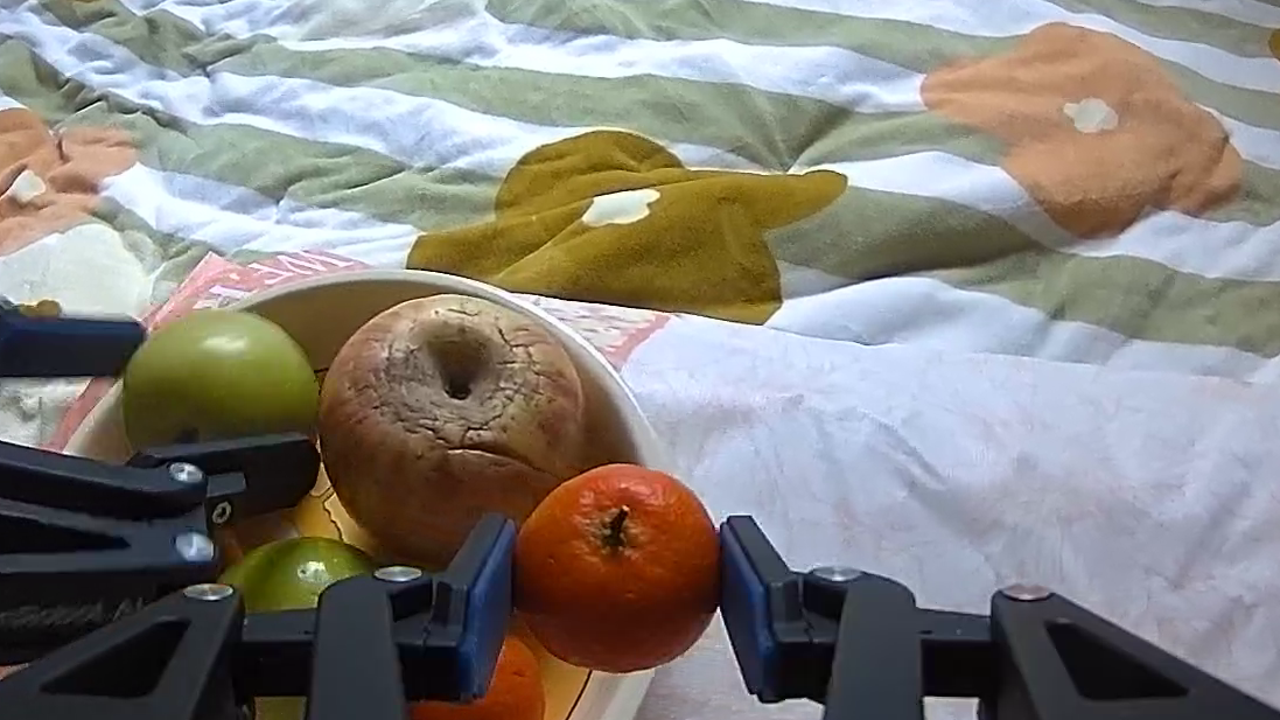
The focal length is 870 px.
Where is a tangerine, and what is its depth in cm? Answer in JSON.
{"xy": [614, 558], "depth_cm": 12.9}
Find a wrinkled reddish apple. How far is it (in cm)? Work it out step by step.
Pixel: (453, 405)
Opposite edges: (331, 481), (568, 354)
Size in pixels = sqrt((568 - 331)^2 + (481 - 354)^2) = 269 px
Real size: about 7.0 cm
Depth = focal length * real size / size in pixels = 870 * 7.0 / 269 = 22.6 cm
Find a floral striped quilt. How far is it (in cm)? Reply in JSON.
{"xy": [847, 99], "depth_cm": 68.4}
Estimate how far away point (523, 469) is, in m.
0.208
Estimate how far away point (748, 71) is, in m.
0.709
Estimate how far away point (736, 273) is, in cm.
56.1
